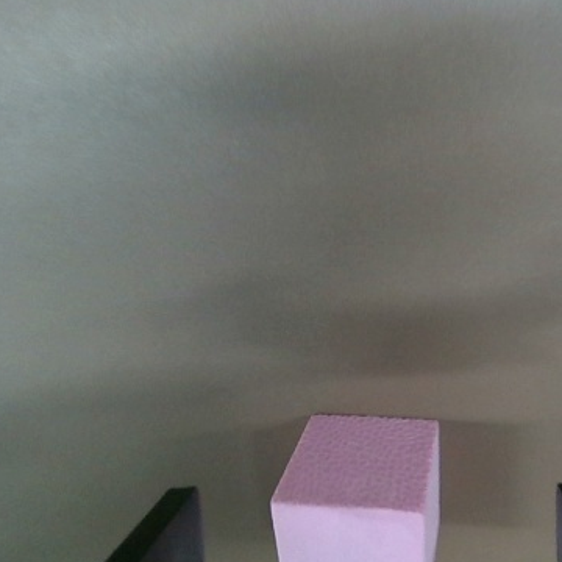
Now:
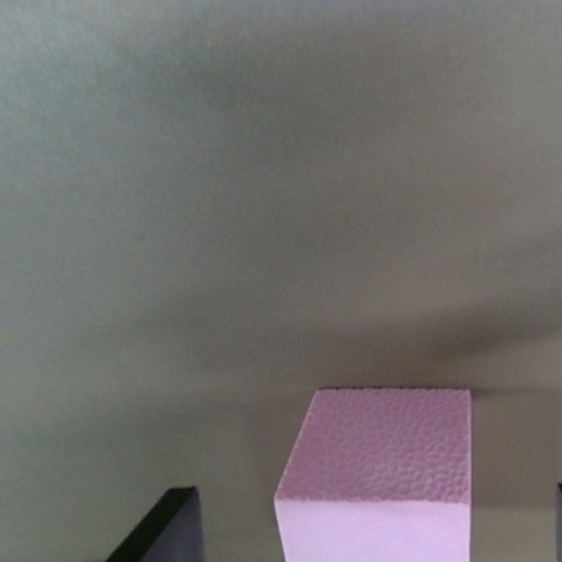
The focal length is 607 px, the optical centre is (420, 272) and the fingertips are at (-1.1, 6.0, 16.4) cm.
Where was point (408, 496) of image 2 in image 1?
[377, 504]
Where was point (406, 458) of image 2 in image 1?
[379, 474]
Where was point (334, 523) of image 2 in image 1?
[315, 523]
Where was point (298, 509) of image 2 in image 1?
[289, 512]
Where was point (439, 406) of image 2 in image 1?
[411, 433]
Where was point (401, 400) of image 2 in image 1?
[380, 427]
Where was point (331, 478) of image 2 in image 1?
[317, 487]
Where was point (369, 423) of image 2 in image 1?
[352, 445]
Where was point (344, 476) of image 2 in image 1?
[327, 487]
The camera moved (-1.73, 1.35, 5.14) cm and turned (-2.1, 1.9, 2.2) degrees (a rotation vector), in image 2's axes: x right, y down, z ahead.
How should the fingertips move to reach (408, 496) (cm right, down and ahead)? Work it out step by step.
In image 1: (377, 504)
Lens distortion: small
Without the rotation = (377, 504) rotated by (2.1, -1.9, -2.2) degrees = (366, 481)
Shift in x = 366 - 408 = -42 px
Pixels from centre = 366 - 420 = -54 px
Depth = (focal length * move right - pixels from centre * move ahead) / shift = (607 * (-1.73) - (-54) * 5.14) / (-42) = (-1050.11 - (-277.56)) / (-42) = -772.55 / (-42) = 18.4 cm
Right of the camera = (x - centre x) * depth / focal length = (408 - 420) * 18.4 / 607 = -0.4 cm
Down from the camera = (y - centre y) * depth / focal length = (496 - 272) * 18.4 / 607 = 6.8 cm
From the fingertips = (right, down, depth) - fingertips = (-0.4, 6.8, 18.4) - (-1.1, 6.0, 16.4) = (0.7, 0.8, 2.0) cm
Between the fingers? no
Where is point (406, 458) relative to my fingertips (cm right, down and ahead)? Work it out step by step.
In image 1: (379, 474)
Lens distortion: small
Without the rotation = (379, 474) rotated by (2.1, -1.9, -2.2) degrees = (367, 452)
Shift in x = 367 - 406 = -39 px
Pixels from centre = 367 - 420 = -53 px
Depth = (focal length * move right - pixels from centre * move ahead) / shift = (607 * (-1.73) - (-53) * 5.14) / (-39) = (-1050.11 - (-272.42)) / (-39) = -777.69 / (-39) = 19.9 cm
Right of the camera = (x - centre x) * depth / focal length = (406 - 420) * 19.9 / 607 = -0.5 cm
Down from the camera = (y - centre y) * depth / focal length = (458 - 272) * 19.9 / 607 = 6.1 cm
From the fingertips = (right, down, depth) - fingertips = (-0.5, 6.1, 19.9) - (-1.1, 6.0, 16.4) = (0.6, 0.1, 3.5) cm
Between the fingers? no
